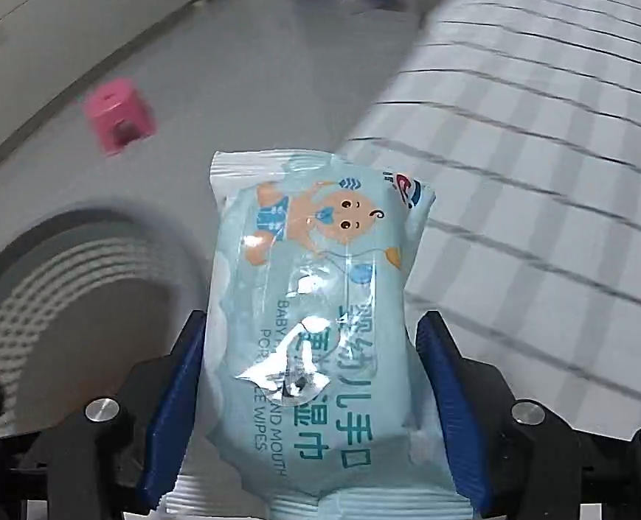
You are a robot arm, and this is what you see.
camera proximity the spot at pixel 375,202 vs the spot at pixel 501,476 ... The spot at pixel 501,476
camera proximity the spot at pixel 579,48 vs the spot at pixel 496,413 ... The spot at pixel 496,413
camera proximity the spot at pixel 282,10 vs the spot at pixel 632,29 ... The spot at pixel 632,29
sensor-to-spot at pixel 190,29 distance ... 2336 mm
